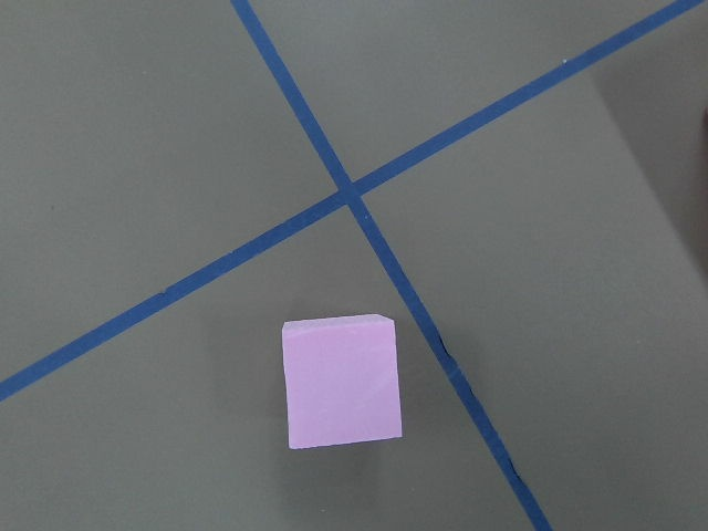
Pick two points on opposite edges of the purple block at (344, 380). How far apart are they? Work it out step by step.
True size ≈ 5.4 cm
Edges: (286, 385), (397, 376)
Size in the image = sqrt((397 - 286)^2 + (385 - 376)^2) = 111 px
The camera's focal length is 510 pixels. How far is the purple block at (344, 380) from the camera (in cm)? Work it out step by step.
Depth = focal length * true size / size in the image = 510 * 5.4 / 111 = 24.8 cm
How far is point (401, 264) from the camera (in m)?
0.338
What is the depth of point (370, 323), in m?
0.255
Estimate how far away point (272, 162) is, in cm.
33.0
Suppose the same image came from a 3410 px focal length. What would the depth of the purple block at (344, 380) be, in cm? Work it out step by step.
Depth = focal length * true size / size in the image = 3410 * 5.4 / 111 = 165.9 cm
